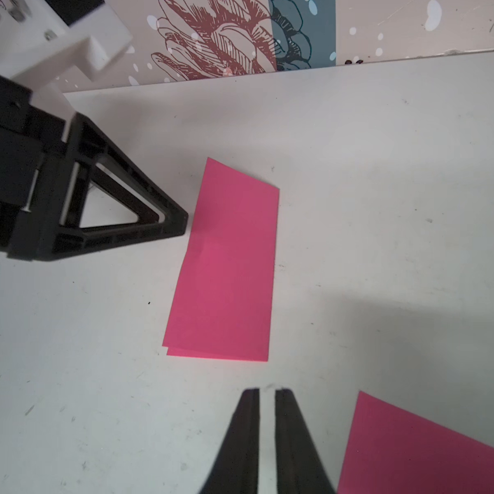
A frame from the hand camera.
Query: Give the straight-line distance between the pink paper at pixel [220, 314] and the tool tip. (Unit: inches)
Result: 4.3 inches
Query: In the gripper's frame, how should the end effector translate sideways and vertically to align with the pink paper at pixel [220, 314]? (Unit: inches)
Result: left by 1.3 inches / down by 1.7 inches
